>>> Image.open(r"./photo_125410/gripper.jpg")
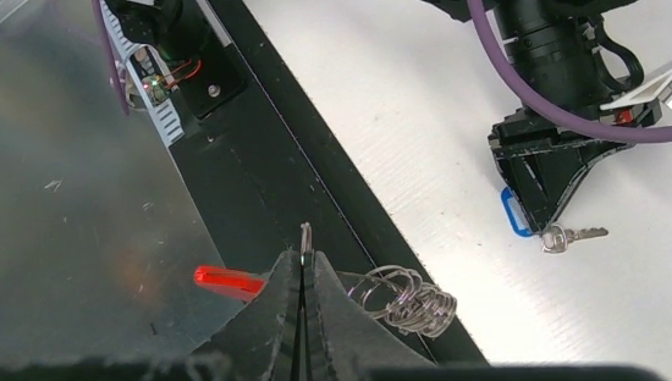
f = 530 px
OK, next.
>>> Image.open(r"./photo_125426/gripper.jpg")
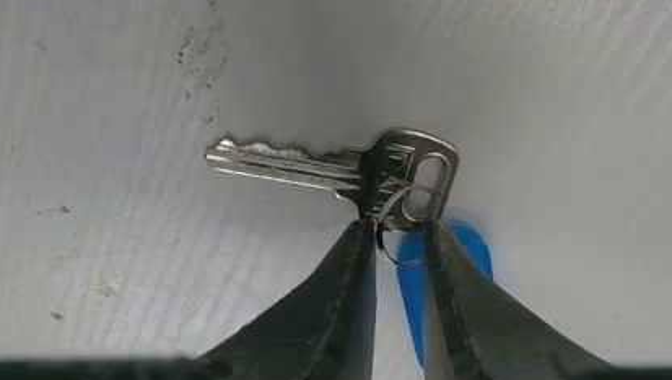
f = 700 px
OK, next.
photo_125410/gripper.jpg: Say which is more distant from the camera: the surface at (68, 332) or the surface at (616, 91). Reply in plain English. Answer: Looking at the surface at (68, 332) and the surface at (616, 91), the one further back is the surface at (68, 332).
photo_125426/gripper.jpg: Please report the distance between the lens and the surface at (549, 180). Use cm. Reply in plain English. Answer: The camera is separated from the surface at (549, 180) by 16 centimeters.
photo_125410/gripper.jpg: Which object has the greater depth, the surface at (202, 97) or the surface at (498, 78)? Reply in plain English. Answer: For the surface at (202, 97) versus the surface at (498, 78), the deeper object is the surface at (202, 97).
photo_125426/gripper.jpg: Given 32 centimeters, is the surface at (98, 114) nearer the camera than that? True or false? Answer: true
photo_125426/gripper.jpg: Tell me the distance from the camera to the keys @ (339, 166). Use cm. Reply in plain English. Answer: Measured from the camera, the keys @ (339, 166) are 15 centimeters away.
